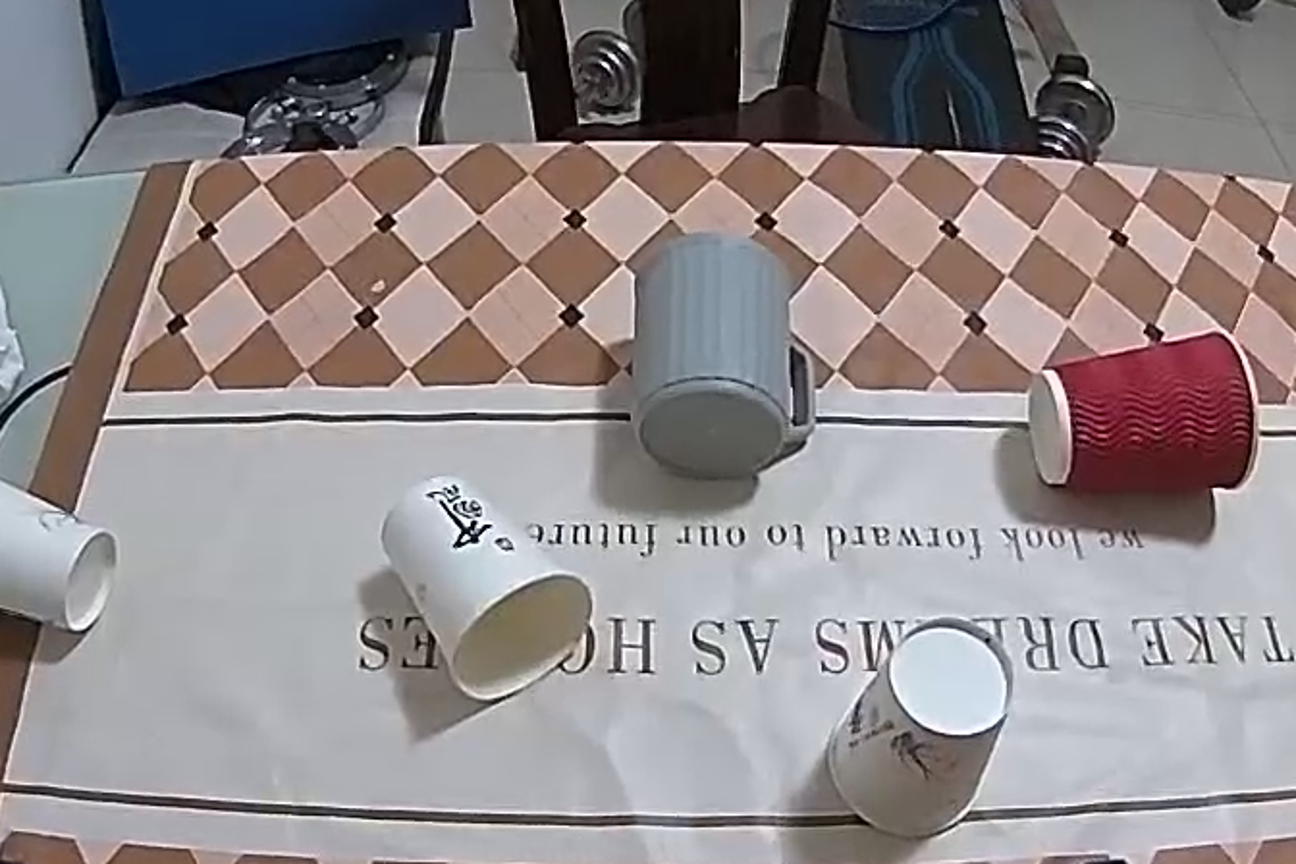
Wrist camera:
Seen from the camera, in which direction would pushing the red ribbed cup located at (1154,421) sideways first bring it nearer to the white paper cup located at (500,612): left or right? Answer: left
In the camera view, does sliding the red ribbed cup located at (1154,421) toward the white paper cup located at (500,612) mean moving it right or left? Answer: left
